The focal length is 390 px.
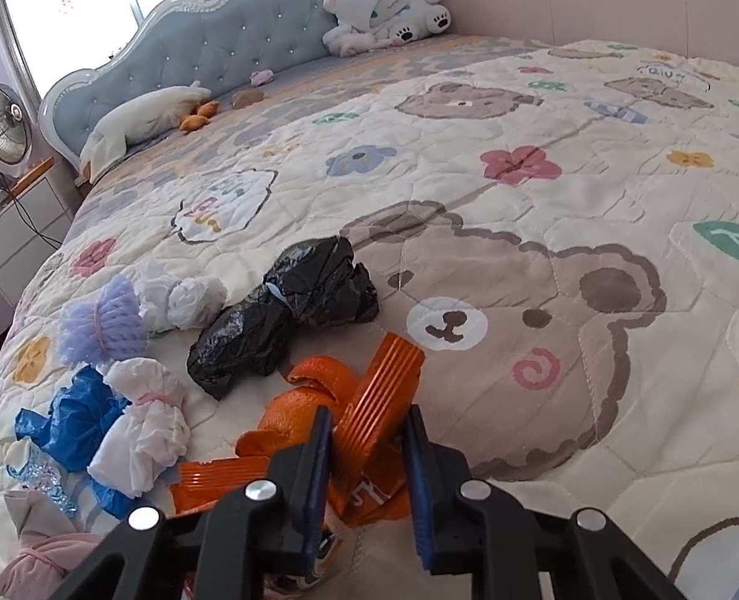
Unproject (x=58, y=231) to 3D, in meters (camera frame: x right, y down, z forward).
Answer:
(-1.412, -0.331, 1.316)

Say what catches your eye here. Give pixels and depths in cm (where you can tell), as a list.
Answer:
- fan (5, 124)
- tufted blue headboard (216, 30): 148.4 cm

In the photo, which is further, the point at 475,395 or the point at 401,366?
the point at 475,395

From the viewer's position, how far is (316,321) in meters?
0.205

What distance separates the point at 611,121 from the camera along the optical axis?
15.84 inches

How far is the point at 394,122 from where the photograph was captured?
1.684 ft

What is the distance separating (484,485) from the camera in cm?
7.6

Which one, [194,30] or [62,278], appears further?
[194,30]

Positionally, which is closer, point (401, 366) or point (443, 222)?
point (401, 366)

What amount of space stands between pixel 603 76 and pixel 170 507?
3.163 ft

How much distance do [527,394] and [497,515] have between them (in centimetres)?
10.8

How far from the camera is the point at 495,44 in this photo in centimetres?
121.9

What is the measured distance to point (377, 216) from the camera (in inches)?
12.30

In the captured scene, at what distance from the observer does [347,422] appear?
0.106m

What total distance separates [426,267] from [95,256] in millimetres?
442

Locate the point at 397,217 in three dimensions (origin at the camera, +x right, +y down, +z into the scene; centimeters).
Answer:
(2.3, -6.6, 30.5)

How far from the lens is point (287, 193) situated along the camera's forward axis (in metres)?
0.399

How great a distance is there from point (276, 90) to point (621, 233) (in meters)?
1.449
